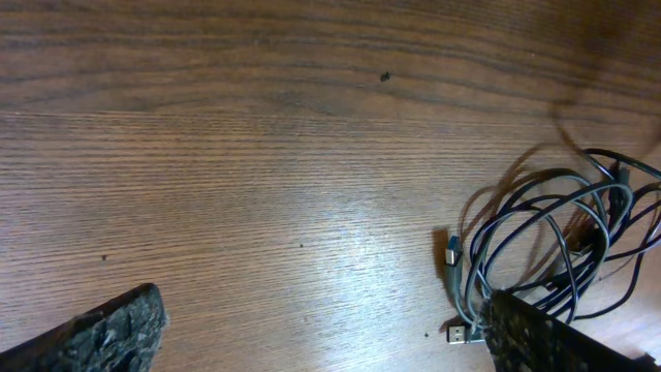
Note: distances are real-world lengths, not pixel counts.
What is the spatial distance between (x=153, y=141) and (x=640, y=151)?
0.321 meters

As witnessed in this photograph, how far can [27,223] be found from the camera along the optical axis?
0.391 ft

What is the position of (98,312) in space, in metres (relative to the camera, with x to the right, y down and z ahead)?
(-0.051, 0.028, 0.073)

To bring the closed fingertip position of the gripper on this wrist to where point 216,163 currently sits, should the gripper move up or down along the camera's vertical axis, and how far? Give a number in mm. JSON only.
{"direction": "up", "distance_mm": 43}

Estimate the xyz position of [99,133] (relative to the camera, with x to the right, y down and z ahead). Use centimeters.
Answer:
(-8.1, -1.9, 11.6)

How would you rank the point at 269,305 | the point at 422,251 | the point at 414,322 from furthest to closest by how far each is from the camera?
1. the point at 414,322
2. the point at 422,251
3. the point at 269,305

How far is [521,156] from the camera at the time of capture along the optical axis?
201mm

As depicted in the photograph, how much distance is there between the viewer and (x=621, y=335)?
0.384 m

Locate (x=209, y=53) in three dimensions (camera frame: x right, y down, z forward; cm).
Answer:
(-4.4, -4.8, 11.9)

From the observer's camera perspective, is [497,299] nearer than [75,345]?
No

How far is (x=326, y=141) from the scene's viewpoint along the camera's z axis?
0.491ft

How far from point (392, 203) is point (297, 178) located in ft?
0.183

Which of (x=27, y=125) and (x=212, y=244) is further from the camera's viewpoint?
(x=212, y=244)

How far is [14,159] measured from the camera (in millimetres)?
111

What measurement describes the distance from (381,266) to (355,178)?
0.061 m

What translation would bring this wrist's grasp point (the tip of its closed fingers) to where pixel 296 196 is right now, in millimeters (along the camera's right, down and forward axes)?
(-15, -29, 60)

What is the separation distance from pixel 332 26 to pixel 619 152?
9.23 inches

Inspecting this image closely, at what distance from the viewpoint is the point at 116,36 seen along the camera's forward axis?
10.8 cm

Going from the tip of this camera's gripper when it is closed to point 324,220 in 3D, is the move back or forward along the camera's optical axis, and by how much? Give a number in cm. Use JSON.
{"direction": "forward", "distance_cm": 7.1}

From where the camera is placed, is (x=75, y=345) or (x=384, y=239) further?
(x=384, y=239)

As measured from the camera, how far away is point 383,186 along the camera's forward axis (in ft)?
0.562

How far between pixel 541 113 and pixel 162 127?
0.650ft

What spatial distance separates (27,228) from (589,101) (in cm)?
29.0

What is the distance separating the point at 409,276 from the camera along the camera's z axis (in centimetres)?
20.6

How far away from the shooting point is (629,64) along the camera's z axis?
20.4cm

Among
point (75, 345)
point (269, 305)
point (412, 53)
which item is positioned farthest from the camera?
point (269, 305)

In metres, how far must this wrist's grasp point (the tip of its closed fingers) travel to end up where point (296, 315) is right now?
0.099
